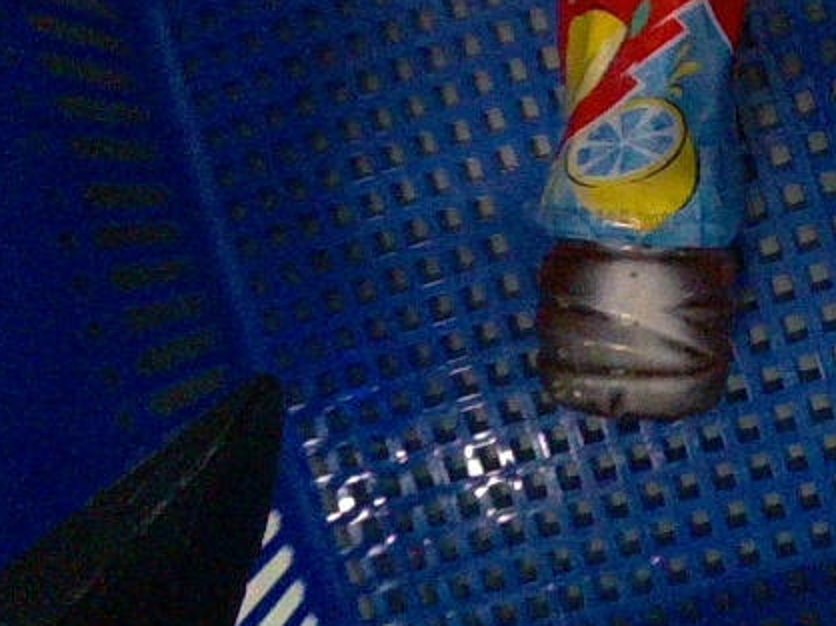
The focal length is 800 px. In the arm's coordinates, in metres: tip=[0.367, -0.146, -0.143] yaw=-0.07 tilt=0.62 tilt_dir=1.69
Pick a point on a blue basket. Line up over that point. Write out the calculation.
Blue basket: pixel (227, 97)
Spot straight below the gripper: (621, 341)
Error right in the picture ≈ -0.159 m
Error up in the picture ≈ 0.089 m
Picture right, in the arm's axes = (cos(yaw), sin(yaw)) = (cos(-0.07), sin(-0.07)) = (0.998, -0.070)
Picture up, in the arm's axes = (-sin(yaw), cos(yaw)) = (0.070, 0.998)
Move = error right × picture right + error up × picture up = -0.159 × (0.998, -0.070) + 0.089 × (0.070, 0.998) = (-0.152, 0.100) m
Target = tip + move = (0.367, -0.146) + (-0.152, 0.100) = (0.215, -0.046) m
Length of the move = √((-0.152)² + 0.100²) = 0.182 m
Lined up before moving (within 0.02 m)? 0.182 ≥ 0.02, so no
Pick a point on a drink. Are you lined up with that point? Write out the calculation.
Drink: pixel (641, 207)
Spot straight below the gripper: (621, 341)
Error right in the picture ≈ 0.005 m
Error up in the picture ≈ 0.039 m
Picture right, in the arm's axes = (cos(yaw), sin(yaw)) = (cos(-0.07), sin(-0.07)) = (0.998, -0.070)
Picture up, in the arm's axes = (-sin(yaw), cos(yaw)) = (0.070, 0.998)
Move = error right × picture right + error up × picture up = 0.005 × (0.998, -0.070) + 0.039 × (0.070, 0.998) = (0.008, 0.039) m
Target = tip + move = (0.367, -0.146) + (0.008, 0.039) = (0.375, -0.107) m
Length of the move = √(0.008² + 0.039²) = 0.040 m
Lined up (within 0.02 m)? 0.040 ≥ 0.02, so no
